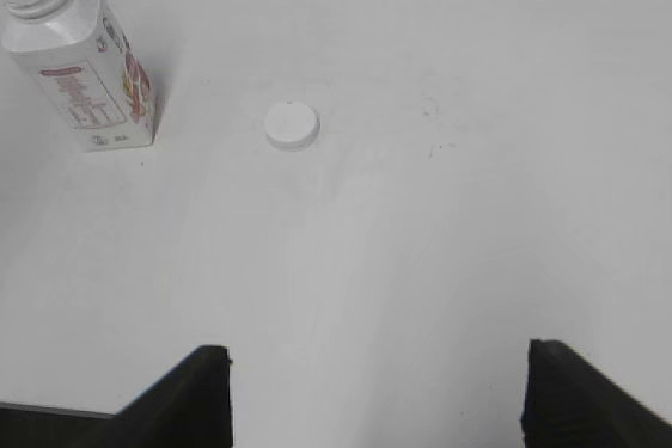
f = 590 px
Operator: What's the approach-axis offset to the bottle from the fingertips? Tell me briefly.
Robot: Something like 11.4 in.
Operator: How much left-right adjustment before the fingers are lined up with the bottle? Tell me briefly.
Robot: Roughly 7.2 in to the left.
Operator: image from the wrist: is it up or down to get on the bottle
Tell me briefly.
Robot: Needs to go up.
